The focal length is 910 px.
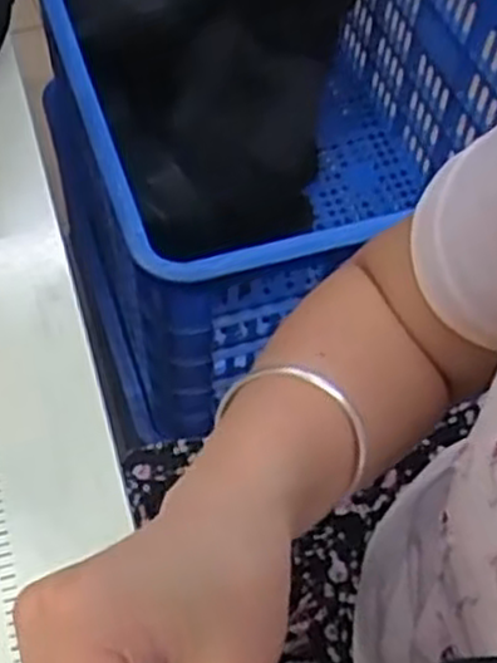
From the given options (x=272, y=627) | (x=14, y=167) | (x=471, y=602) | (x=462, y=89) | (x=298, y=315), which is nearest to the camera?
(x=272, y=627)

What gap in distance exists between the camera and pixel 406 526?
0.49 m

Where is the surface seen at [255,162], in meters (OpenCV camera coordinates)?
(0.007, -0.191, 1.034)

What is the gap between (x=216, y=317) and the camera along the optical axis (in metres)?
0.75

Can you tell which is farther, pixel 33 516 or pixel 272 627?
pixel 33 516

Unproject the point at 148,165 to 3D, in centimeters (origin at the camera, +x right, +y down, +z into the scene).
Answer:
(-10.6, -17.6, 95.3)

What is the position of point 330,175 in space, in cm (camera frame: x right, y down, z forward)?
(9.7, -18.8, 110.5)

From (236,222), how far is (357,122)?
0.28m

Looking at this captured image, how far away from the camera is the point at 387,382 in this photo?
1.314 feet

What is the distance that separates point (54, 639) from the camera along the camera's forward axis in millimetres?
230

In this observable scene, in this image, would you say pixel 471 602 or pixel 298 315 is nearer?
pixel 471 602

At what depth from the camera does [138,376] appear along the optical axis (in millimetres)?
963

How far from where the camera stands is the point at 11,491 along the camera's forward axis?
0.40 meters

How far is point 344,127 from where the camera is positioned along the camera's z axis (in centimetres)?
118.3

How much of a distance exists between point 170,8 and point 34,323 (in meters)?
0.61

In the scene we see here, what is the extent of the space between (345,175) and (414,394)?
732 mm

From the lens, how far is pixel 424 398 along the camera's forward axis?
0.41 meters

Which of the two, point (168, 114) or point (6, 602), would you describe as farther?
point (168, 114)

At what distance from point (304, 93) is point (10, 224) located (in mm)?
658

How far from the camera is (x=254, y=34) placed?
3.348 feet

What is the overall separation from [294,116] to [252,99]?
60 mm

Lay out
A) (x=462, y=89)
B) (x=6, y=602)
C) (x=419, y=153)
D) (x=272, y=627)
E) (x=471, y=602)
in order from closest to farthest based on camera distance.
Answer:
(x=272, y=627) < (x=471, y=602) < (x=6, y=602) < (x=462, y=89) < (x=419, y=153)

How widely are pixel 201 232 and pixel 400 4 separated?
1.128 feet
